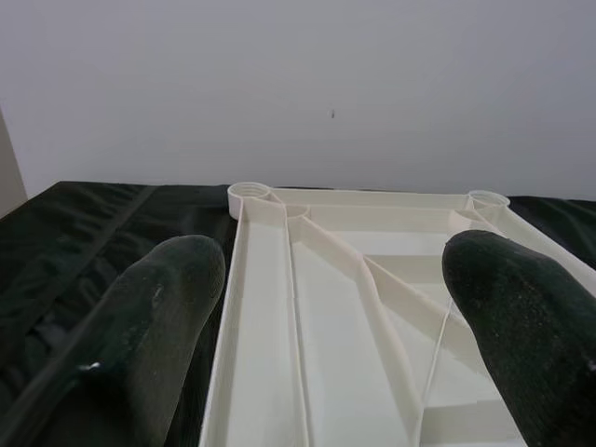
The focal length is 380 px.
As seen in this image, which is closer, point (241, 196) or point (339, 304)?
point (339, 304)

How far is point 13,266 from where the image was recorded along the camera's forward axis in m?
0.360

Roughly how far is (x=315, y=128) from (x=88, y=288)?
1.273 feet

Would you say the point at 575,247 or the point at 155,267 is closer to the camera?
the point at 155,267

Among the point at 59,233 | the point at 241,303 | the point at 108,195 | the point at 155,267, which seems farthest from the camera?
the point at 108,195

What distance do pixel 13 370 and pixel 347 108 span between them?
1.645 ft

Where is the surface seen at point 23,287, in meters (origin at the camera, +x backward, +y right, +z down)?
(-0.333, -0.249, 0.057)

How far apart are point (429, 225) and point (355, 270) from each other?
16.3 cm

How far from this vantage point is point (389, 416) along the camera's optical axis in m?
0.227

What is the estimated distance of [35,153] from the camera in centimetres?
59.1

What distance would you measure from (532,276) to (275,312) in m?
0.260

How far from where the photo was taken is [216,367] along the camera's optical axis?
0.766 ft

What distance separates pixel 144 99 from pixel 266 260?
0.341 meters

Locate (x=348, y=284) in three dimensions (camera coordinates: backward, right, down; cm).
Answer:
(-35.7, 4.4, 5.7)

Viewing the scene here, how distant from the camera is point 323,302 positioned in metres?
0.337

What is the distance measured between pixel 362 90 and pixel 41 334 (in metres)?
0.494

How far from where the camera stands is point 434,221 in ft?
1.561

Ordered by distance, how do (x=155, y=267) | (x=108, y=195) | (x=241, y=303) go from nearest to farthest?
(x=155, y=267) < (x=241, y=303) < (x=108, y=195)

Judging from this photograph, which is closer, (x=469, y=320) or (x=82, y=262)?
(x=469, y=320)

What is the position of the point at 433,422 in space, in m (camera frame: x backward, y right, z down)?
(-0.229, 0.080, 0.121)

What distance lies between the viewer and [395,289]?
1.119 ft

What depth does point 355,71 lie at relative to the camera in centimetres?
55.4

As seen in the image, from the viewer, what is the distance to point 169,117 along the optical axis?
56.9 centimetres
